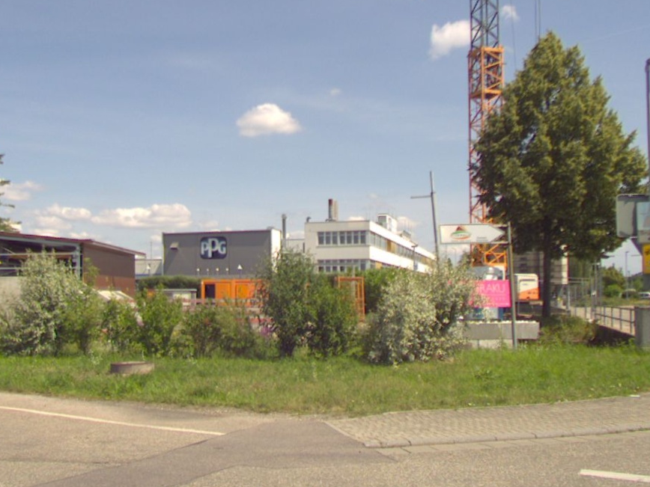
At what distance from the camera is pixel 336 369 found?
13.9 m

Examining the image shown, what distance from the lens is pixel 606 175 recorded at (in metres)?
28.8

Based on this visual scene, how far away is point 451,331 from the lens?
53.3ft

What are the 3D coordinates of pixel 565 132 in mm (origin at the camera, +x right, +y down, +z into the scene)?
(8951, -4077, 29991)

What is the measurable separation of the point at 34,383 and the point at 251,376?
12.3ft

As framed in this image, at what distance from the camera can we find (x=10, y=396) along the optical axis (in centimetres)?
1136

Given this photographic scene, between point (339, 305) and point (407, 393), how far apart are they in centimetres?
509

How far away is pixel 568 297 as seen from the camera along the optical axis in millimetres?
49325

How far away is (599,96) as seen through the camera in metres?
30.3

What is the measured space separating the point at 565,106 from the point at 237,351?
18.9 m

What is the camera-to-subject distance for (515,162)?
29528 millimetres

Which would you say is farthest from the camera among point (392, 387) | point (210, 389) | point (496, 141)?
point (496, 141)

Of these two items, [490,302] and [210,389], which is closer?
[210,389]

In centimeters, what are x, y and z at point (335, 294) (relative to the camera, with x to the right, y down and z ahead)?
(18, 108, 1634)

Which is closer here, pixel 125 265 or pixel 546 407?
pixel 546 407

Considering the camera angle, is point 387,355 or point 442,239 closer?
point 387,355

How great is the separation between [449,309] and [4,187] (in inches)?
2339

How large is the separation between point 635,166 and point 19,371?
23734mm

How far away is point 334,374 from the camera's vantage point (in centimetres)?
1348

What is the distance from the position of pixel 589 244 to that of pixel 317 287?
653 inches

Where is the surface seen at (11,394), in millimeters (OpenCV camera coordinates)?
(-5121, 2412, 11597)

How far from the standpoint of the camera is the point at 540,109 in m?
32.5

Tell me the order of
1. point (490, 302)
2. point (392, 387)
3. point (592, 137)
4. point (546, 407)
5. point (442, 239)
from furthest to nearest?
1. point (592, 137)
2. point (442, 239)
3. point (490, 302)
4. point (392, 387)
5. point (546, 407)
